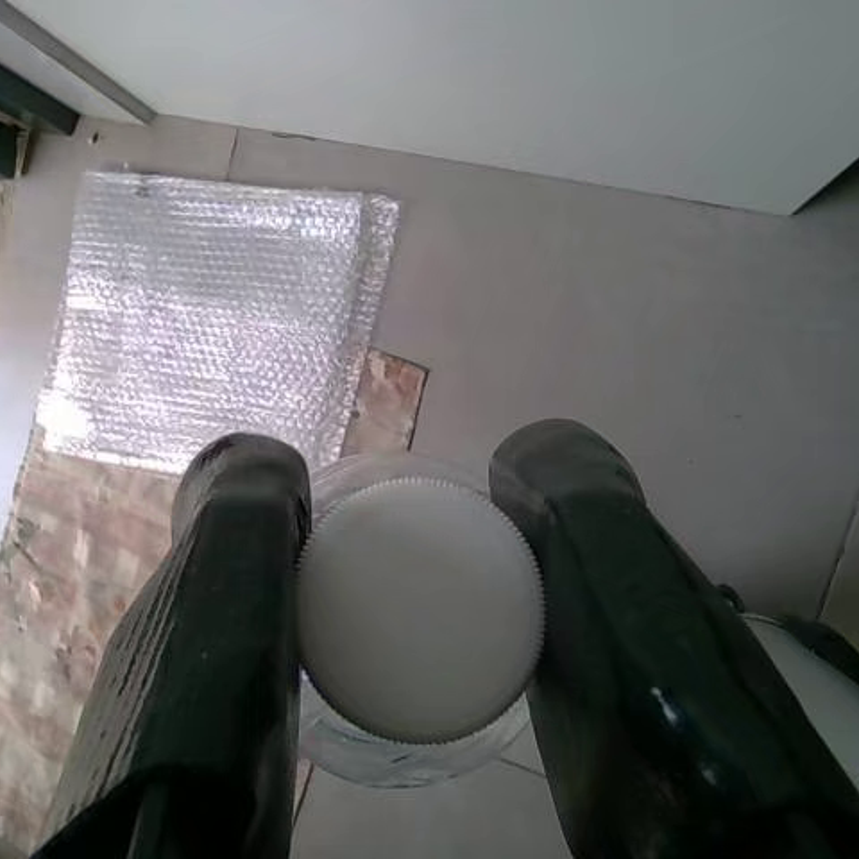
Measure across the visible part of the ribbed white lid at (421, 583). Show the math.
Physical span ≈ 2.8 cm
Opposite edges: (421, 476), (421, 743)
Span in the image = 743 − 476 = 267 px
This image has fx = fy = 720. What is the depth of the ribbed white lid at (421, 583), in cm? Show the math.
Distance from the camera = focal length × physical span ÷ span in the image = 720 × 2.8 ÷ 267 = 7.6 cm
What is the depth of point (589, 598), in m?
0.07
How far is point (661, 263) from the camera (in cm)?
57.6
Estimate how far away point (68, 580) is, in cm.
76.3
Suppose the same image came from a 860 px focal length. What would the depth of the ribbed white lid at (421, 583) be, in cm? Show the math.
Distance from the camera = focal length × physical span ÷ span in the image = 860 × 2.8 ÷ 267 = 9.0 cm
